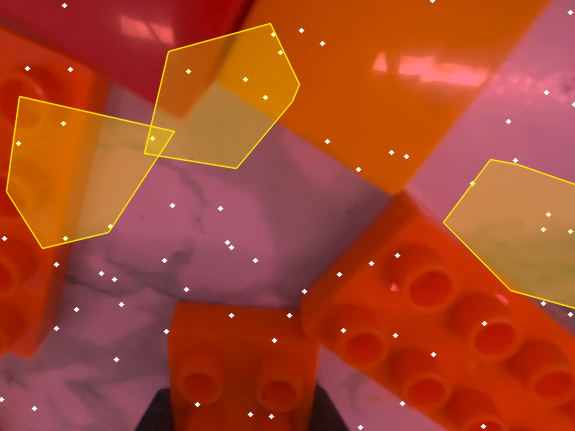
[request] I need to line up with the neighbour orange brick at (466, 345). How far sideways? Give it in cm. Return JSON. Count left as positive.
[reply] {"left_cm": -4.4}
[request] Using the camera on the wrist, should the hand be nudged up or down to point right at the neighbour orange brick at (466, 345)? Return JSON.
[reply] {"estimate": "up"}
